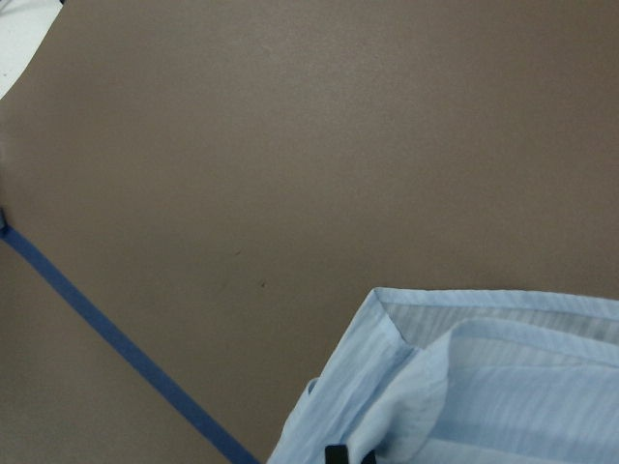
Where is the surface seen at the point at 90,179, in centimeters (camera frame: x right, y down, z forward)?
(-12.9, -3.0, 26.2)

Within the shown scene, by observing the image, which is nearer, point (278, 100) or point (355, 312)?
point (355, 312)

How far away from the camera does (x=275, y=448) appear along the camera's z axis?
8.40 inches

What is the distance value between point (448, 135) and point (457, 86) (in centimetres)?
2.3

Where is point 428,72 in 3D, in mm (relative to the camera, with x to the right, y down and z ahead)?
(55, -75, 210)

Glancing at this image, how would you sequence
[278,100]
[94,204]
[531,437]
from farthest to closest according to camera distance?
[94,204]
[278,100]
[531,437]

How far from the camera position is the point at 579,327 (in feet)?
0.59

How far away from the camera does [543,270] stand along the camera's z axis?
0.19m

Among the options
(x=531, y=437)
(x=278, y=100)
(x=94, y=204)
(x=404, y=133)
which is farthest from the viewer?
(x=94, y=204)

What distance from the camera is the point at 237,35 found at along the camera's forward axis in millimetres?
246

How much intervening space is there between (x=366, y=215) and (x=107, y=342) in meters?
0.16

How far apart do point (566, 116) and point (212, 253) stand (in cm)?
17.5

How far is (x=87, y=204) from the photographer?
0.854 feet

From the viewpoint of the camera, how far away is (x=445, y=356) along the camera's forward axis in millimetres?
187

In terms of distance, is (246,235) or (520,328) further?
(246,235)

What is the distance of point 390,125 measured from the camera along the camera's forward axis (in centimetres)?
21.4

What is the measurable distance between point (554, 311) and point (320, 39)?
0.557 ft

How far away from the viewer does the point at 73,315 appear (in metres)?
0.26

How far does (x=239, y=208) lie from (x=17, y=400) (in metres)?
0.18

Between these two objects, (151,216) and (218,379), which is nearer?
(218,379)

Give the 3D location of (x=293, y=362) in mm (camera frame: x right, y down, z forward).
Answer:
(-8, 64, 215)

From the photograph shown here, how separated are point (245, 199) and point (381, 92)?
0.09m

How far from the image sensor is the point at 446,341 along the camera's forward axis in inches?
7.46
